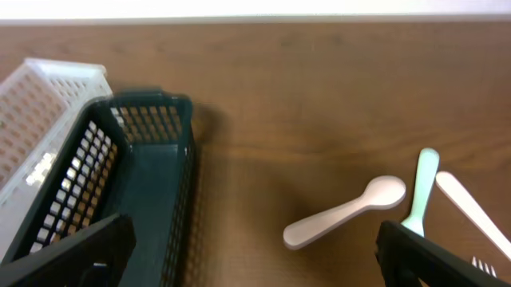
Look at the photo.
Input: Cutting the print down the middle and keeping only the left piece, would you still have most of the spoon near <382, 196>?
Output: No
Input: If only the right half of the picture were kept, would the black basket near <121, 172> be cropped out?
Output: Yes
